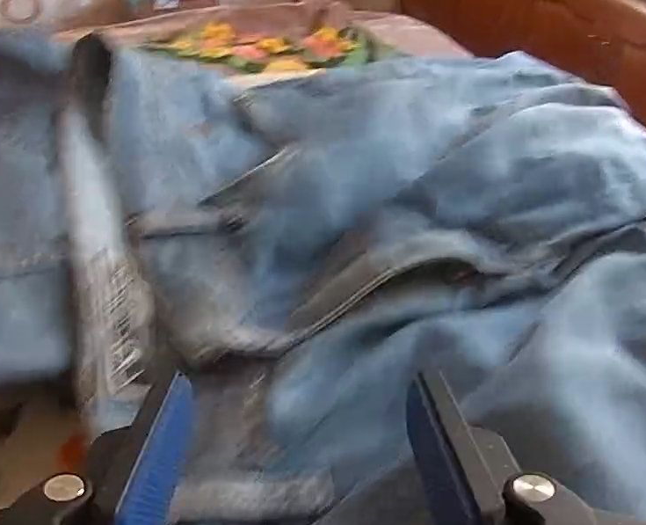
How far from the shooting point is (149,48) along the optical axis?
3.608 feet

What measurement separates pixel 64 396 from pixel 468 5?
199.3cm

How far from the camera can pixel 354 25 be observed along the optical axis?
133.8 cm

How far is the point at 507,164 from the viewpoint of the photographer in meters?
0.30

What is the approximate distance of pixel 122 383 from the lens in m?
0.18

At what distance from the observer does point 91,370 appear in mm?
173

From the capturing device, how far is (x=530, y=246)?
26.5 cm

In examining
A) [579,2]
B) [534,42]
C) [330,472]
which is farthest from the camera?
[534,42]

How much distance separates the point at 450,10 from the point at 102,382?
206.8 centimetres

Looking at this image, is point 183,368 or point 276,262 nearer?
point 183,368

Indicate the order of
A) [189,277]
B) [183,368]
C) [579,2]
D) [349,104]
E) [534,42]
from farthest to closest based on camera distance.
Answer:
[534,42]
[579,2]
[349,104]
[189,277]
[183,368]

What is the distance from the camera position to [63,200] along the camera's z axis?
21.3 cm

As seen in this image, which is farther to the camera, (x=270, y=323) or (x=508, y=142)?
(x=508, y=142)

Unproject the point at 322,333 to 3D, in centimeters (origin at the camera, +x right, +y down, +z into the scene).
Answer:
(0.0, 2.7, 20.8)

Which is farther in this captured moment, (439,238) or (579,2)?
(579,2)

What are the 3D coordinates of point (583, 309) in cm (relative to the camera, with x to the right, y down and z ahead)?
(11.9, 2.2, 22.8)

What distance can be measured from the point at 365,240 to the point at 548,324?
9.0 cm

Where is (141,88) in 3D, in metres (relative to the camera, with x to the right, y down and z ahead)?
(-0.101, -0.097, 0.282)

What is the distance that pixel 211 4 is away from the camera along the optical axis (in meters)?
1.68

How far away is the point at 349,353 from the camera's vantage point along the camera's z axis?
200 mm

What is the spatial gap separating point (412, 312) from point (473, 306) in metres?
0.03

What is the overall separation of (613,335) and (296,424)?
14.9 centimetres

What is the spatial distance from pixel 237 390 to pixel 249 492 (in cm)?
4.0
